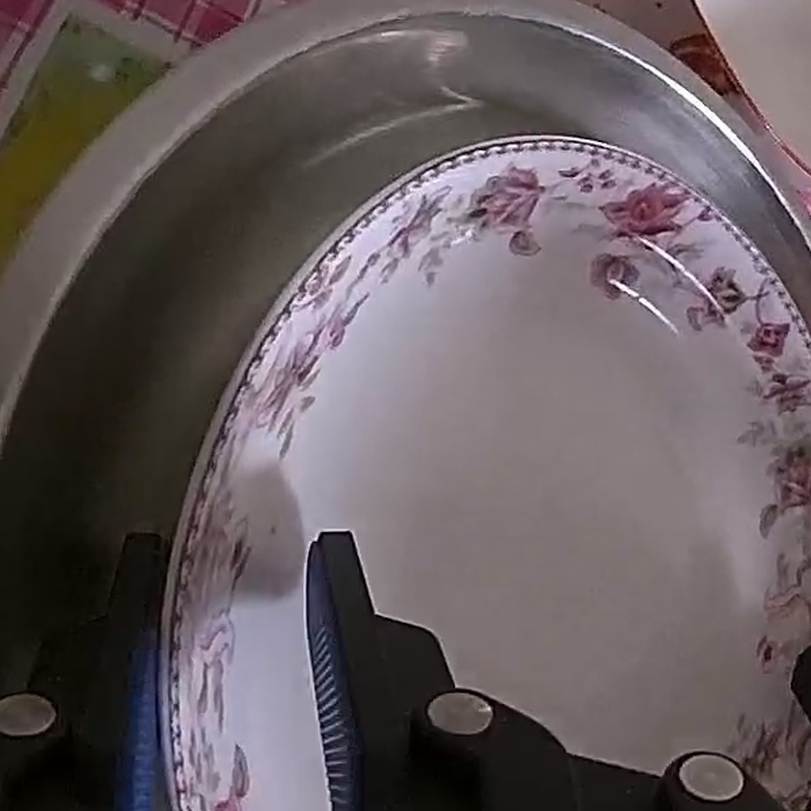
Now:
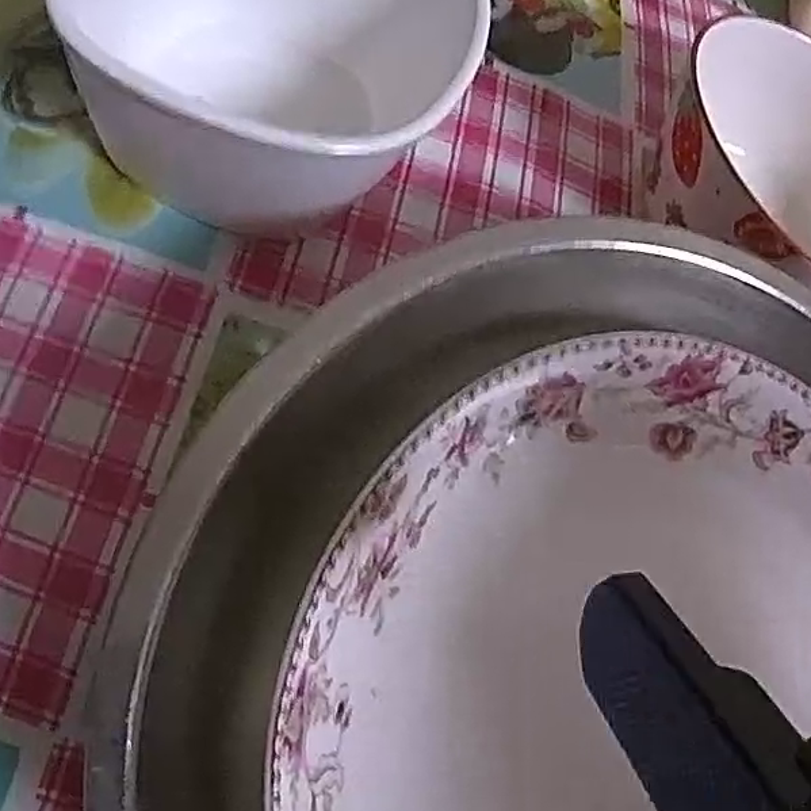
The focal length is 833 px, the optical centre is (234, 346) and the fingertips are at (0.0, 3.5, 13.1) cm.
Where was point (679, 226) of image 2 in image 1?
[632, 30]
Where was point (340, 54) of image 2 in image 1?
out of view
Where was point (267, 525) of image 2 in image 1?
[139, 289]
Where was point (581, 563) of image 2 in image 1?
[498, 398]
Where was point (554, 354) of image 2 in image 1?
[527, 145]
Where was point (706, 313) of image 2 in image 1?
[657, 140]
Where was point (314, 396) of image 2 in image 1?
[226, 133]
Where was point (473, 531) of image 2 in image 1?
[400, 341]
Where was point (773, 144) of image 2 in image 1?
out of view
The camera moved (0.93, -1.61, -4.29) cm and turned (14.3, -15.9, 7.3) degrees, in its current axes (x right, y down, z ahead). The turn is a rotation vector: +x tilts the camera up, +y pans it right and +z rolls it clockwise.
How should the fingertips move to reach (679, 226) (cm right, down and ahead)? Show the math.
Match in image 1: (632, 30)
Lens distortion: too large to triangulate
Depth by eye ≈ 22.7 cm
Right of the camera ≈ 13.6 cm
Down from the camera ≈ -3.7 cm
From the fingertips = (right, down, depth) - fingertips = (13.6, -3.7, 22.7) - (0.0, 3.5, 13.1) = (13.6, -7.2, 9.6) cm
Is that point where the fingertips would close? no
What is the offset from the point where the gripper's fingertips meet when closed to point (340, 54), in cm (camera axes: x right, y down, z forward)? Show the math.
Match in image 1: out of view, so can't triangulate
Depth by eye ≈ 25.8 cm
Right of the camera ≈ 3.4 cm
Down from the camera ≈ -9.5 cm
From the fingertips = (right, down, depth) - fingertips = (3.4, -9.5, 25.8) - (0.0, 3.5, 13.1) = (3.4, -13.0, 12.7) cm
Is that point where the fingertips would close? no
